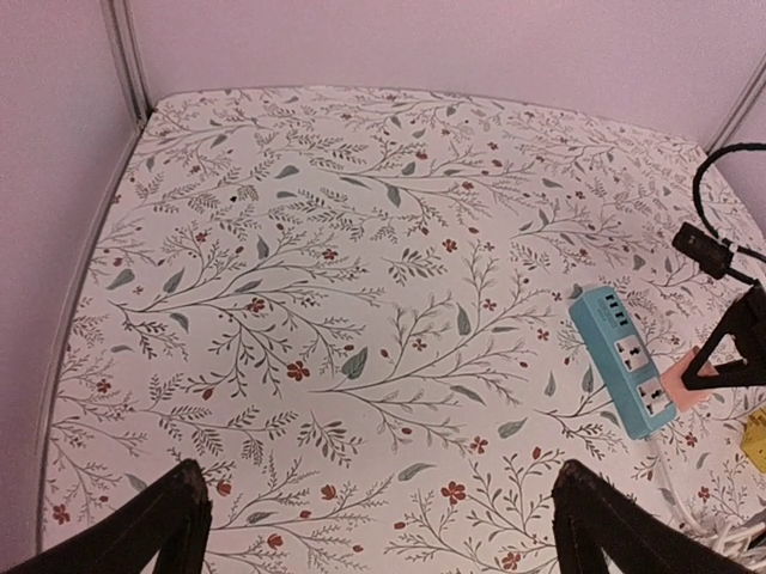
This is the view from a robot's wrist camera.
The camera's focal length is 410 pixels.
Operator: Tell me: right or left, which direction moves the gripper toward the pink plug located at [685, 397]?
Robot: right
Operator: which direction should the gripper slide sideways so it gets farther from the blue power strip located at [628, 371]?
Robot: left
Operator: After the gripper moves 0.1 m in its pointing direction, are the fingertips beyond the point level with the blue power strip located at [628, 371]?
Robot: no
